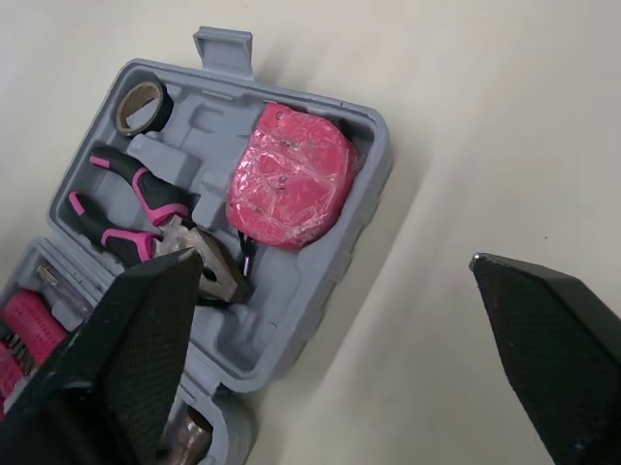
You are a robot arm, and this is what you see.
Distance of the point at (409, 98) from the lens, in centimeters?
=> 16.2 cm.
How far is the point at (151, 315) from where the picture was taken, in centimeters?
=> Maybe 6.9 cm.
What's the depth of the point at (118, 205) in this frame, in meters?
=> 0.223 m from the camera.
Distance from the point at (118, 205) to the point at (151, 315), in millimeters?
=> That's roughly 178 mm.
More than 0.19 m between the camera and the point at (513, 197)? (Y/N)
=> N
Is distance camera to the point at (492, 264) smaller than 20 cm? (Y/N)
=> Y
